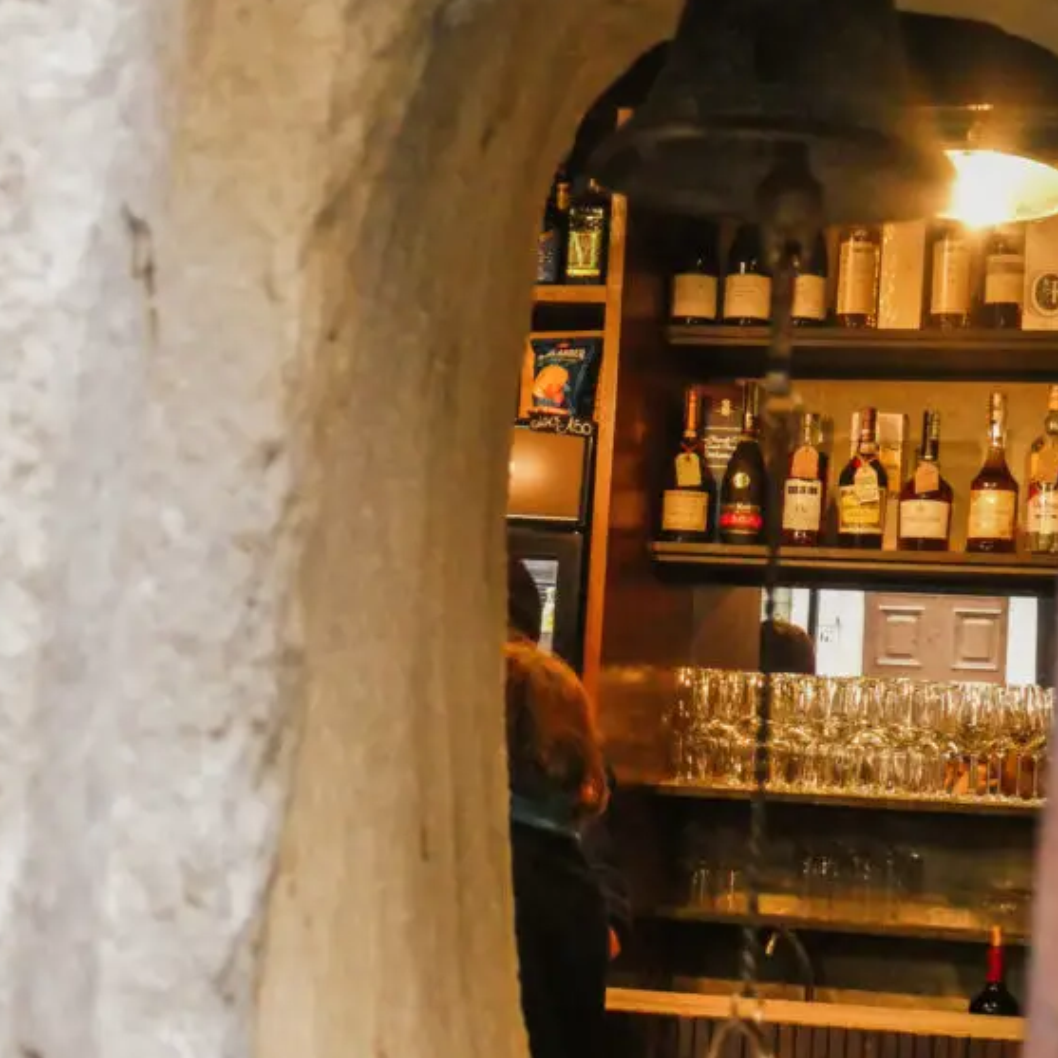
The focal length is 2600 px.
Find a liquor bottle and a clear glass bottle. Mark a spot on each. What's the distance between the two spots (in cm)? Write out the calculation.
Liquor bottle: pixel (1051, 481), depth ~ 490.9 cm
Clear glass bottle: pixel (992, 492), depth ~ 495.1 cm
Offset in the image plane ~ 10.7 cm
Depth offset = 495.1 - 490.9 = 4.2 cm
Distance = sqrt(offset in the image plane**2 + depth offset**2) = sqrt(10.7**2 + 4.2**2) = 11.5 cm
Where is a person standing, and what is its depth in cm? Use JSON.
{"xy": [559, 918], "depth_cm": 363.9}
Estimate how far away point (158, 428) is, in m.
1.998
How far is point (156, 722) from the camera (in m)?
1.993
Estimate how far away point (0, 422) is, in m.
1.949
